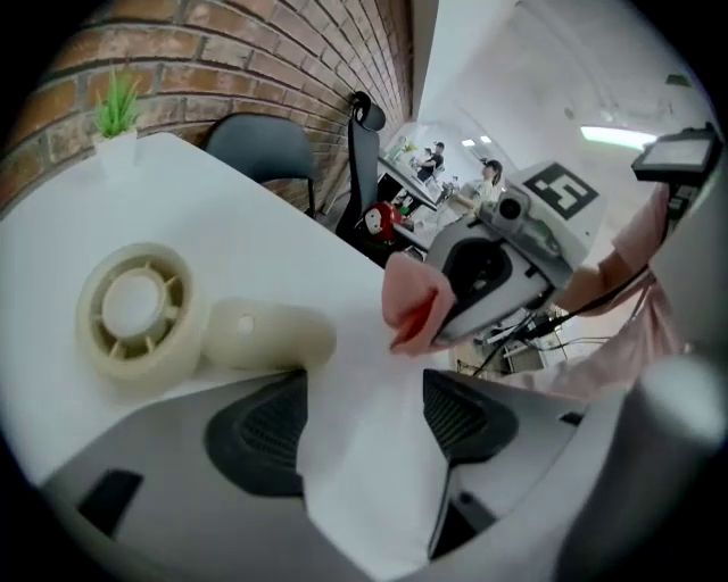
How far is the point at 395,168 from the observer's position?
1231 millimetres

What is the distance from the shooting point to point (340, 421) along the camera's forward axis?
0.106m

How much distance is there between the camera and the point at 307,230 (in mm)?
193

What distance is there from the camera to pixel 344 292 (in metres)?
0.175

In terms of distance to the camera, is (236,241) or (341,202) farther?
(341,202)

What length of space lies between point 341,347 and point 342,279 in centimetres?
7.5

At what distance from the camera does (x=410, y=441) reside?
0.122 metres

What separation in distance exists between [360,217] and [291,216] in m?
0.788

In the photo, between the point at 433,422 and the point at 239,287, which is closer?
the point at 433,422

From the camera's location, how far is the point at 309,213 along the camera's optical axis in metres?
0.696

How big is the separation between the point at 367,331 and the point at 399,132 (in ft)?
10.846

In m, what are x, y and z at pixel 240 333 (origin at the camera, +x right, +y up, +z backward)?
(-0.086, -0.032, -0.101)

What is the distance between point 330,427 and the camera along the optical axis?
99mm

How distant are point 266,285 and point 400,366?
0.493 ft

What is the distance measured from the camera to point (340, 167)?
1231 mm

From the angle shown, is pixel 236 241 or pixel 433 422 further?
pixel 236 241

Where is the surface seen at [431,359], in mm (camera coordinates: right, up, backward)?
(85, -92, -202)
